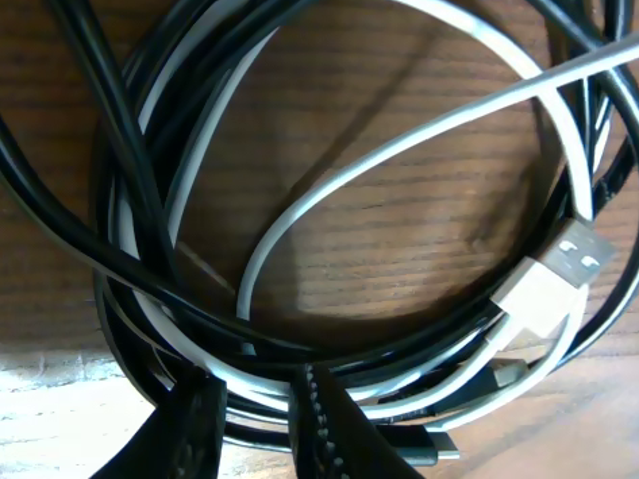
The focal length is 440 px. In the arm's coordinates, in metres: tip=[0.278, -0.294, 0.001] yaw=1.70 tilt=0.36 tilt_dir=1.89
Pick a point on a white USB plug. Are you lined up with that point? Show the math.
White USB plug: at (564, 271)
Where the gripper would land: (252, 390)
Offset right in the picture ≈ 0.070 m
Offset up in the picture ≈ 0.024 m
Picture right, in the arm's axes = (cos(yaw), sin(yaw)) = (cos(1.70), sin(1.70)) = (-0.129, 0.992)
Picture up, in the arm's axes = (-sin(yaw), cos(yaw)) = (-0.992, -0.129)
Move = offset right × picture right + offset up × picture up = 0.070 × (-0.129, 0.992) + 0.024 × (-0.992, -0.129) = (-0.033, 0.066) m
Target = tip + move = (0.278, -0.294) + (-0.033, 0.066) = (0.245, -0.228) m
Distance to move = √((-0.033)² + 0.066²) = 0.074 m
Lined up (within 0.02 m)? 0.074 ≥ 0.02, so no
